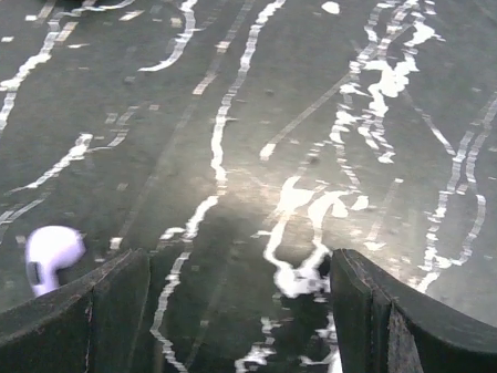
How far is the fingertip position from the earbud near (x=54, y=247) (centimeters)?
~6.1 centimeters.
